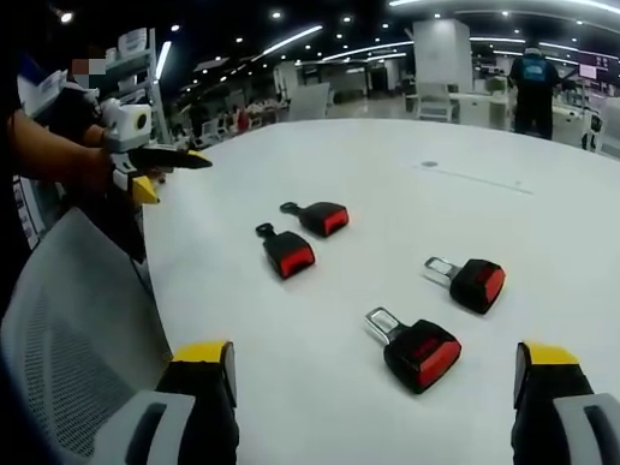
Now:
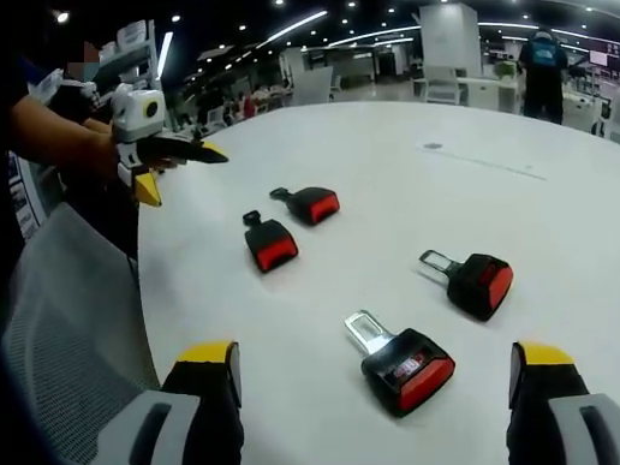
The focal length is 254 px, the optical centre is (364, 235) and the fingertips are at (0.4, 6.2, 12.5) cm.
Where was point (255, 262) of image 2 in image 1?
[276, 269]
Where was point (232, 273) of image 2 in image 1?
[251, 279]
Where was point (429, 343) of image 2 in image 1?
[440, 329]
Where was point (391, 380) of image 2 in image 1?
[411, 360]
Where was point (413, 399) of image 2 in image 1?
[430, 375]
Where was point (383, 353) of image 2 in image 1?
[402, 340]
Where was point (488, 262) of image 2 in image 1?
[484, 265]
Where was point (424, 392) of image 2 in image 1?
[439, 369]
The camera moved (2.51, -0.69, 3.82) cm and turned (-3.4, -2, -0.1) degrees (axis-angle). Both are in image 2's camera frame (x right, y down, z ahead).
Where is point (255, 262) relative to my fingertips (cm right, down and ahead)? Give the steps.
Same point in image 1: (276, 269)
Lens distortion: too large to triangulate
Estimated depth ~ 27.8 cm
Right of the camera ~ -12.9 cm
Down from the camera ~ 3.1 cm
Offset = (right, down, depth) - fingertips = (-12.9, 3.1, 27.8) - (0.4, 6.2, 12.5) = (-13.3, -3.1, 15.3) cm
Would closing now pinch that exact spot? no
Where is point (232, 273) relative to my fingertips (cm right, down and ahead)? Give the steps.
Same point in image 1: (251, 279)
Lens distortion: too large to triangulate
Estimated depth ~ 28.8 cm
Right of the camera ~ -16.7 cm
Down from the camera ~ 4.8 cm
Offset = (right, down, depth) - fingertips = (-16.7, 4.8, 28.8) - (0.4, 6.2, 12.5) = (-17.1, -1.4, 16.3) cm
Would closing now pinch that exact spot? no
